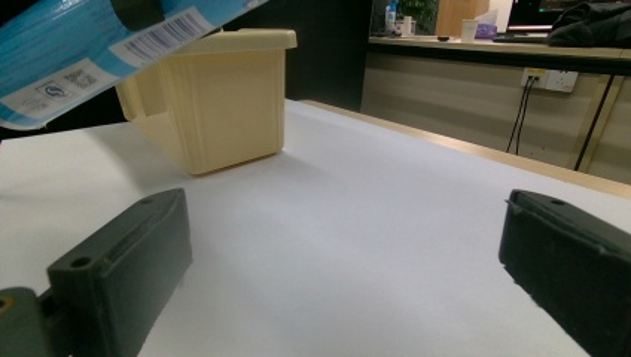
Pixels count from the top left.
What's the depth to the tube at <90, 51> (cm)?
20
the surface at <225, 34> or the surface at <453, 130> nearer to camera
surface at <225, 34>
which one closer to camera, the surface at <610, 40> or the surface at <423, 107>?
surface at <610, 40>
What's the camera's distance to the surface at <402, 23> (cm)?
211
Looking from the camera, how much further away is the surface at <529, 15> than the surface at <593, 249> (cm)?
142
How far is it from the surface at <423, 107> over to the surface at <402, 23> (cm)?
73
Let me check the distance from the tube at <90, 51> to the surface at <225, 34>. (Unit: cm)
14
